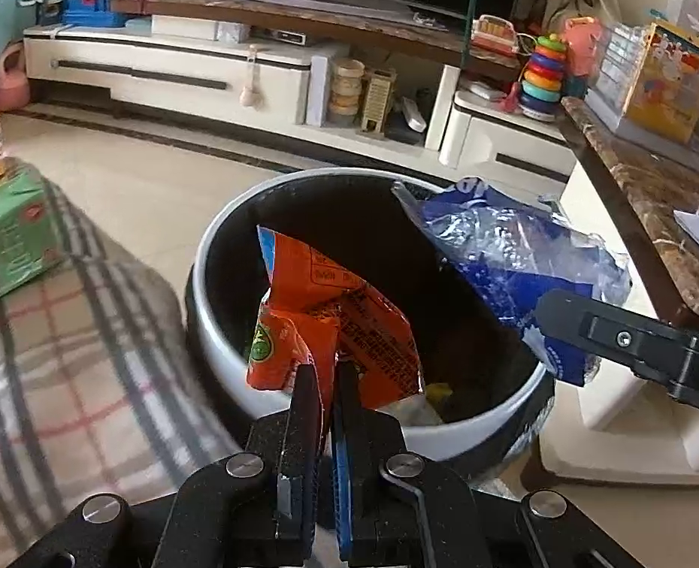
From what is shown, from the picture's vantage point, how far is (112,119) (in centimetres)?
139.9

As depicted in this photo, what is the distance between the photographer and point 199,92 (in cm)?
128.4

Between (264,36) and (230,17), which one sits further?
(264,36)

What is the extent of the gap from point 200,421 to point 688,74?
0.938 m

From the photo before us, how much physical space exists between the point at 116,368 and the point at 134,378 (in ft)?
0.036

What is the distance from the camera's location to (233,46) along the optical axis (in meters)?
1.209

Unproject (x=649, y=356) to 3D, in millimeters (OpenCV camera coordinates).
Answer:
(94, 24, 122)

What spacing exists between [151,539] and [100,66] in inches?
65.22

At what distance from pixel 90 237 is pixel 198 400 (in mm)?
157

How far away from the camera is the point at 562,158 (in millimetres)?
1162

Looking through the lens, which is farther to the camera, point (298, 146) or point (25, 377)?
point (298, 146)

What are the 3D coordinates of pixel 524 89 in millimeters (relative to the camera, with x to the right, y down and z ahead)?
(482, -520, 1118)

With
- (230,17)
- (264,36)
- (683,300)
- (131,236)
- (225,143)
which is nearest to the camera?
(683,300)

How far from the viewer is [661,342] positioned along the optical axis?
12.0cm

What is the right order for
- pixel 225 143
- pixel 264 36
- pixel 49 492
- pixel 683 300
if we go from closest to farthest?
pixel 49 492
pixel 683 300
pixel 264 36
pixel 225 143

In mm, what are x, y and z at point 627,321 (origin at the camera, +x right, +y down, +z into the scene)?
(93, 13, 136)

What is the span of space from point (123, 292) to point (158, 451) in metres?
0.097

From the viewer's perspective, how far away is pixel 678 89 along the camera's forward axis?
651mm

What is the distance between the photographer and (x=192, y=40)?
121.6 centimetres

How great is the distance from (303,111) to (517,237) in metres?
1.216

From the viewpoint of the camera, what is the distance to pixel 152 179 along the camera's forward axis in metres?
1.205

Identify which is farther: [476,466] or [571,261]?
[476,466]

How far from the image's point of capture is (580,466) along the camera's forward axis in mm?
632
